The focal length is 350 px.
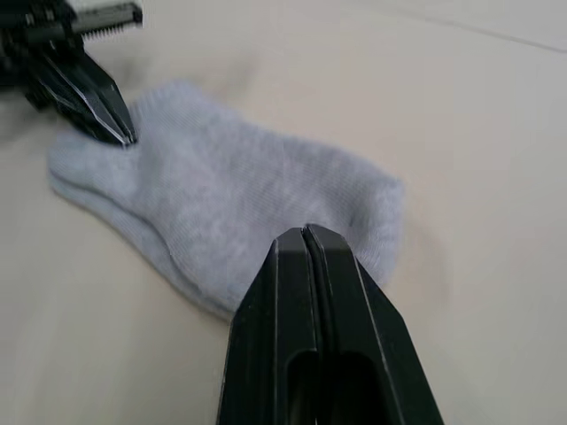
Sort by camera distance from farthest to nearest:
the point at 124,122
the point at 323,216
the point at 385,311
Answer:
the point at 124,122 > the point at 323,216 > the point at 385,311

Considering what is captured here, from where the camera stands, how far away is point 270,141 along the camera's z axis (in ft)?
0.498

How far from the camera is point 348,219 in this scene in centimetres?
12.2

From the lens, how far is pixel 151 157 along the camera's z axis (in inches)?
6.37

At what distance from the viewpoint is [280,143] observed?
14.9cm

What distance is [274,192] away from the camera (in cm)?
13.4

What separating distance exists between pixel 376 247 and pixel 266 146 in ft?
0.218

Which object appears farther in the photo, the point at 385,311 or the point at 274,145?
the point at 274,145

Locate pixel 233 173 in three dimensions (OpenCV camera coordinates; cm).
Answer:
(-2.1, -1.5, 14.5)

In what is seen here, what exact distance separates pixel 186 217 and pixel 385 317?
0.088m

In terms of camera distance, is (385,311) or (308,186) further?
(308,186)

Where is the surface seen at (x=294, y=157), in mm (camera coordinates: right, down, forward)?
(4, -22, 142)

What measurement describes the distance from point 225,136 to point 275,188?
0.045 meters

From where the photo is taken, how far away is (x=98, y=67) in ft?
0.638

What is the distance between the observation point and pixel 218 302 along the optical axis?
112 millimetres

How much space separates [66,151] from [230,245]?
0.426 feet

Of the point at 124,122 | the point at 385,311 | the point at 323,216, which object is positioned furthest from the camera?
the point at 124,122

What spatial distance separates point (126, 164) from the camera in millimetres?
170

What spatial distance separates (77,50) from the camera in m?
0.192

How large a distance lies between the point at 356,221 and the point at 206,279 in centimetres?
5.4

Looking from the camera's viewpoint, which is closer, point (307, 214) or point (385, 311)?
point (385, 311)

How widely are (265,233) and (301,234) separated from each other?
39 millimetres

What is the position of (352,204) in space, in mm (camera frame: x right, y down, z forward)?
(24, -2, 124)
